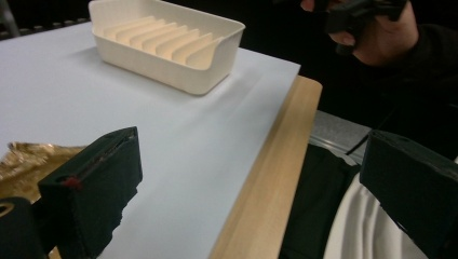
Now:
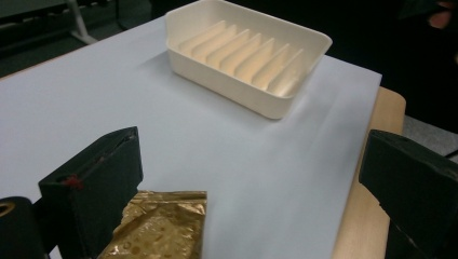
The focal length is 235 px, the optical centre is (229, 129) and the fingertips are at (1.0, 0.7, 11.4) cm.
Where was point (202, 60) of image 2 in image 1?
[126, 43]
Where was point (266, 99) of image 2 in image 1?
[186, 74]
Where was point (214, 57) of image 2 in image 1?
[137, 40]
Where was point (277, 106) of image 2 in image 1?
[196, 80]
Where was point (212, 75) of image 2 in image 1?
[136, 56]
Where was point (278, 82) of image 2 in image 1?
[197, 59]
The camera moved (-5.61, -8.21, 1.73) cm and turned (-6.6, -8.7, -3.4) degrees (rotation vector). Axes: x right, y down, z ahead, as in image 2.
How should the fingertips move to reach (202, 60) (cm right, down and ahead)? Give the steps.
Same point in image 1: (126, 43)
Lens distortion: small
With the camera's turn undone = (126, 43) rotated by (6.6, 8.7, 3.4) degrees = (168, 11)
Parallax in y = 11 - 60 = -49 px
Pixels from centre = 11 - 129 = -118 px
Depth = (focal length * move down - pixels from centre * move ahead) / parallax = (235 * (-8.21) - (-118) * 1.73) / (-49) = (-1929.35 - (-204.14)) / (-49) = -1725.21 / (-49) = 35.2 cm
Right of the camera = (x - centre x) * depth / focal length = (202 - 229) * 35.2 / 235 = -4.0 cm
Down from the camera = (y - centre y) * depth / focal length = (60 - 129) * 35.2 / 235 = -10.3 cm
From the fingertips = (right, down, depth) - fingertips = (-4.0, -10.3, 35.2) - (1.0, 0.7, 11.4) = (-5.0, -11.0, 23.8) cm
Between the fingers? no
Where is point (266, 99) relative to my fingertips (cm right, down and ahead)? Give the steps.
Same point in image 1: (186, 74)
Lens distortion: small
With the camera's turn undone = (186, 74) rotated by (6.6, 8.7, 3.4) degrees = (226, 44)
Parallax in y = 44 - 99 = -55 px
Pixels from centre = 44 - 129 = -85 px
Depth = (focal length * move down - pixels from centre * move ahead) / parallax = (235 * (-8.21) - (-85) * 1.73) / (-55) = (-1929.35 - (-147.05)) / (-55) = -1782.3 / (-55) = 32.4 cm
Right of the camera = (x - centre x) * depth / focal length = (266 - 229) * 32.4 / 235 = 5.1 cm
Down from the camera = (y - centre y) * depth / focal length = (99 - 129) * 32.4 / 235 = -4.1 cm
From the fingertips = (right, down, depth) - fingertips = (5.1, -4.1, 32.4) - (1.0, 0.7, 11.4) = (4.1, -4.8, 21.0) cm
Between the fingers? no
